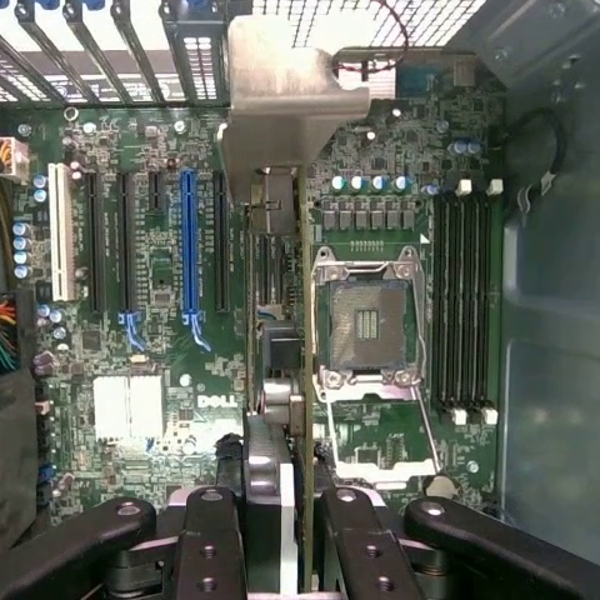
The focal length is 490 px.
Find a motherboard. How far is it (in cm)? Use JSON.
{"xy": [161, 290], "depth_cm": 32.2}
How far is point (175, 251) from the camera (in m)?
0.320
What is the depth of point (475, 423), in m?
0.313
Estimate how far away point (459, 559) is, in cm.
9.2
